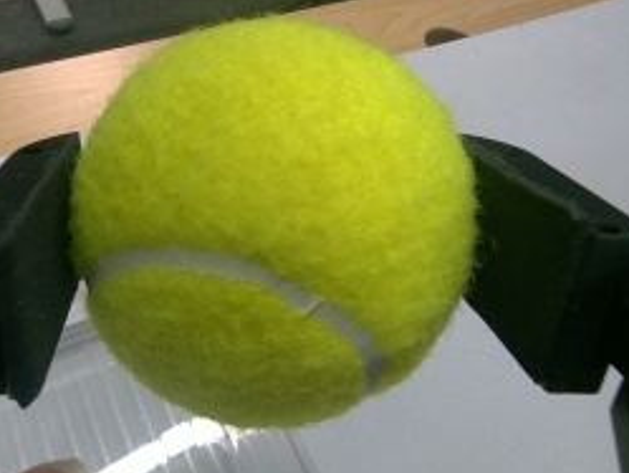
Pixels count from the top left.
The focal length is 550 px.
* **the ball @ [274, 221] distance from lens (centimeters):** 6
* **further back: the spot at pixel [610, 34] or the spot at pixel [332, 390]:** spot at pixel [610, 34]
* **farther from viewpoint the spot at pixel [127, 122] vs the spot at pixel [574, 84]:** spot at pixel [574, 84]
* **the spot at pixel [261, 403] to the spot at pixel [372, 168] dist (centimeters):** 3
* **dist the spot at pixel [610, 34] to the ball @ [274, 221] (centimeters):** 56
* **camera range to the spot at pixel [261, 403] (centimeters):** 7
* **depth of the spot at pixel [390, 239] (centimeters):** 6
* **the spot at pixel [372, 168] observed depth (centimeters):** 6
